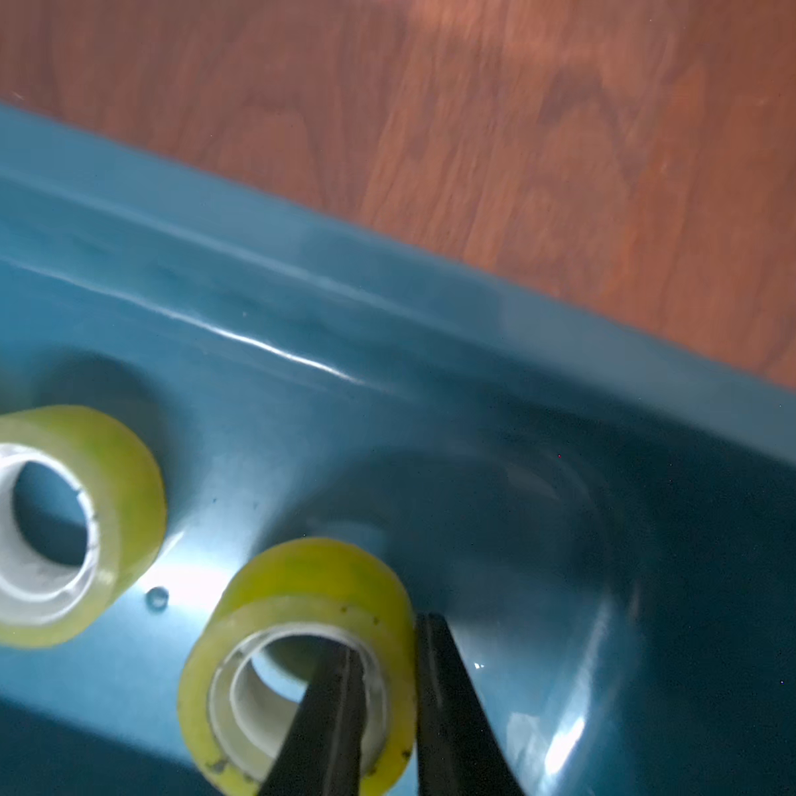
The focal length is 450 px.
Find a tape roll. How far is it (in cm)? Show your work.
Location: (25, 601)
Opposite edges: (19, 412), (59, 642)
Span in pixels = √((59 - 19)² + (642 - 412)²) = 233 px
Physical span ≈ 4.6 cm
Distance = focal length × physical span / span in pixels = 450 × 4.6 / 233 = 8.9 cm
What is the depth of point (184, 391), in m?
0.103
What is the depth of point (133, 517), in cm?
9.7
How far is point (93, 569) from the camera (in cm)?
9.3
